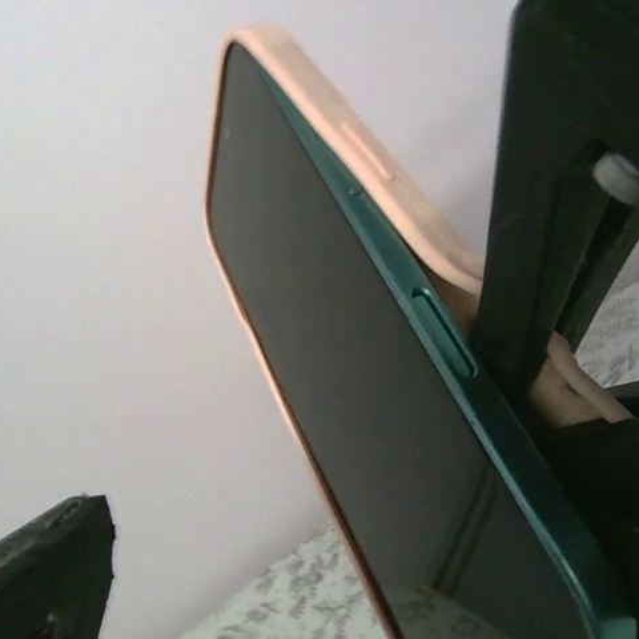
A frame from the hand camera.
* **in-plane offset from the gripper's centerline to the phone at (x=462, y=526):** Right by 2 centimeters, then down by 0 centimeters
